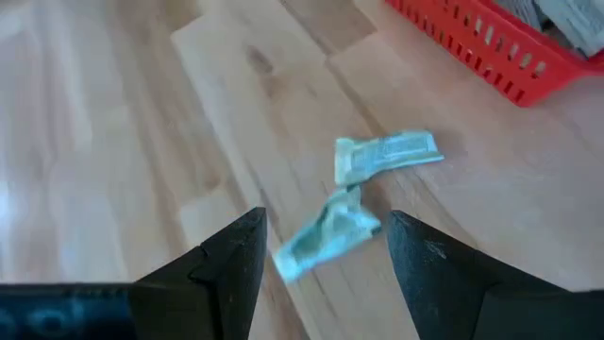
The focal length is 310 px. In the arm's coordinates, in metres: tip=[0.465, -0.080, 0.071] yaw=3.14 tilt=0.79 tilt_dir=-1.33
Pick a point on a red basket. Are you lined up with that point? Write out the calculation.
Red basket: pixel (512, 56)
Spot straight below the gripper: (350, 252)
Gap right in the image ≈ 0.088 m
Gap up in the image ≈ 0.084 m
Image right, in the arm's axes = (cos(yaw), sin(yaw)) = (cos(3.14), sin(3.14)) = (-1.000, 0.002)
Image up, in the arm's axes = (-sin(yaw), cos(yaw)) = (-0.002, -1.000)
Move = gap right * image right + gap up * image up = 0.088 * (-1.000, 0.002) + 0.084 * (-0.002, -1.000) = (-0.088, -0.084) m
Target = tip + move = (0.465, -0.080) + (-0.088, -0.084) = (0.377, -0.164) m
Length of the move = sqrt((-0.088)^2 + (-0.084)^2) = 0.122 m
Lined up (within 0.02 m)? 0.122 >= 0.02, so no
